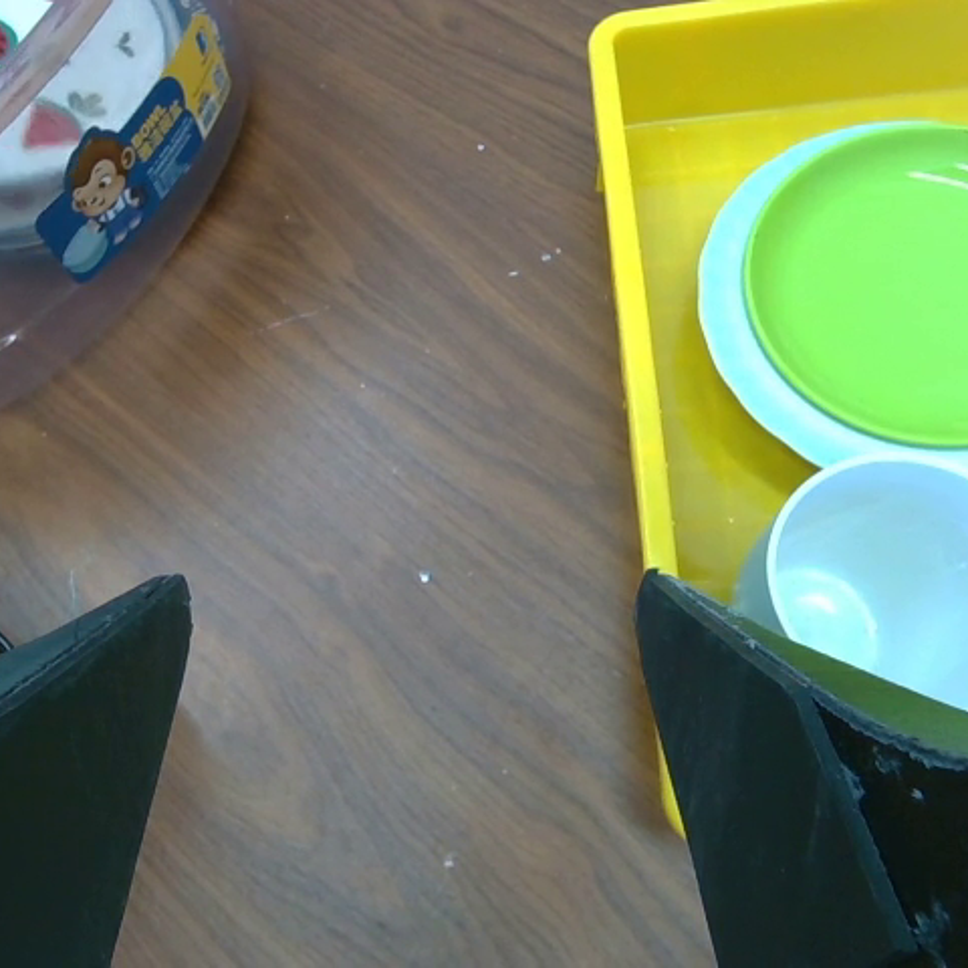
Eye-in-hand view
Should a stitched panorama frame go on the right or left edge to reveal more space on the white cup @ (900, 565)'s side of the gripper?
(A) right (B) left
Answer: A
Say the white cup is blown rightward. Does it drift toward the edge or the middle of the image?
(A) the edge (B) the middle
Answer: A
